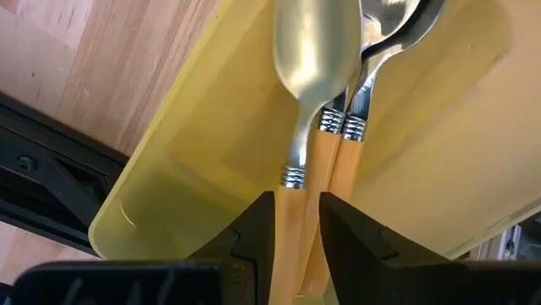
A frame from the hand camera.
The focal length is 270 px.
### The gripper should point straight at the orange-handled spoon at <306, 102>. How far must it move in each in-plane direction? [millimeters] Roughly is fine.
To aim the arm at the orange-handled spoon at <306, 102>, jog it 3 mm to the right and 38 mm up.

### From the fingertips, how far forward (along the gripper axis) is the yellow tray at <170, 161>? [millimeters] Roughly is fine.
The remaining forward travel before the fingers are even with the yellow tray at <170, 161> is 52 mm.

### Is the yellow tray at <170, 161> positioned to the left or right of the gripper in this frame?
The lateral correction needed for the yellow tray at <170, 161> is to the left.

### What's the along-axis gap between the gripper tips and the orange-handled spoon at <306, 102>? [millimeters] Roughly is fine.
The remaining forward travel before the fingers are even with the orange-handled spoon at <306, 102> is 13 mm.

